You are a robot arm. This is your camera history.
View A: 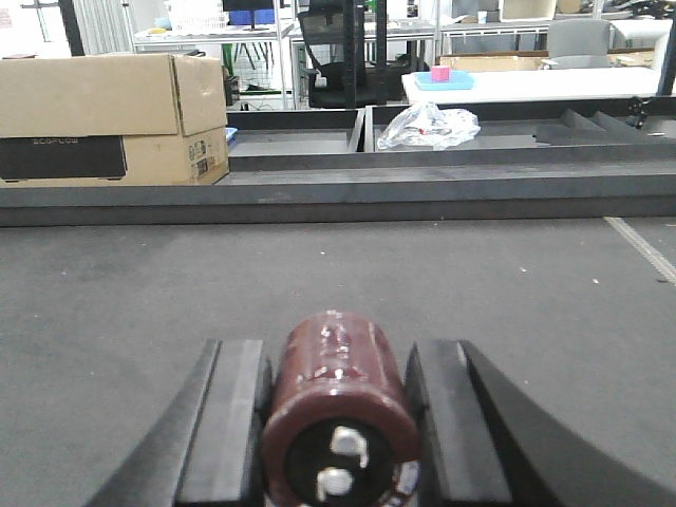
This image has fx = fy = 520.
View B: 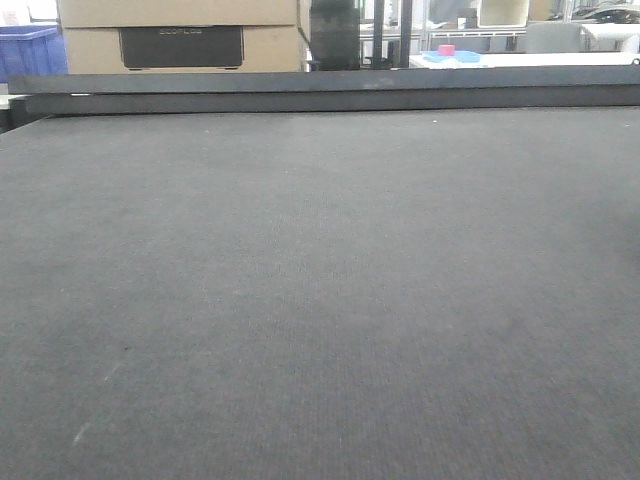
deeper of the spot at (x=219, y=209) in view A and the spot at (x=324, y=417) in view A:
The spot at (x=219, y=209) in view A.
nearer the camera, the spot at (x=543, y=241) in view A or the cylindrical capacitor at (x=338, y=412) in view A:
The cylindrical capacitor at (x=338, y=412) in view A.
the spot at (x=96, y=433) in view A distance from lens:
20 inches.
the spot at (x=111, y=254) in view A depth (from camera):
33 inches.
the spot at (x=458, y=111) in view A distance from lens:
60 inches.
